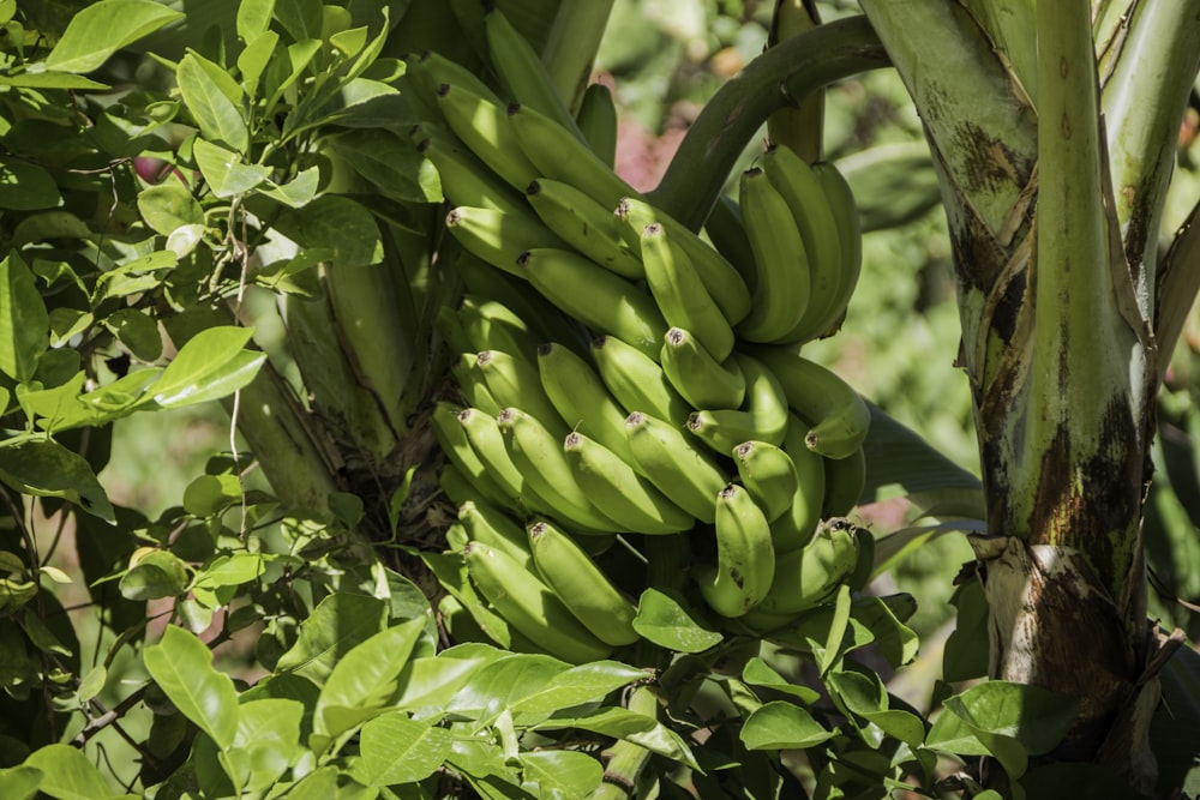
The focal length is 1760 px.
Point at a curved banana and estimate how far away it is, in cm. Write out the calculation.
Pixel: (772, 262)
Edges: (760, 168), (780, 341)
Size in pixels = sqrt((780 - 760)^2 + (341 - 168)^2) = 174 px
Real size ≈ 14.3 cm
Distance = focal length * real size / size in pixels = 1760 * 14.3 / 174 = 144.6 cm
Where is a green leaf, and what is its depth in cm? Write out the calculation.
Pixel: (195, 684)
Edges: (162, 635), (233, 741)
Size in pixels = sqrt((233 - 162)^2 + (741 - 635)^2) = 128 px
Real size ≈ 7.6 cm
Distance = focal length * real size / size in pixels = 1760 * 7.6 / 128 = 104.5 cm
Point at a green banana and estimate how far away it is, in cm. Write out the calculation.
Pixel: (810, 233)
Edges: (791, 149), (822, 331)
Size in pixels = sqrt((822 - 791)^2 + (331 - 149)^2) = 185 px
Real size ≈ 15.5 cm
Distance = focal length * real size / size in pixels = 1760 * 15.5 / 185 = 147.5 cm
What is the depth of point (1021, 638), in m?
1.378
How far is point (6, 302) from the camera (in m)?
1.156
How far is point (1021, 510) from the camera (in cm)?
138.7
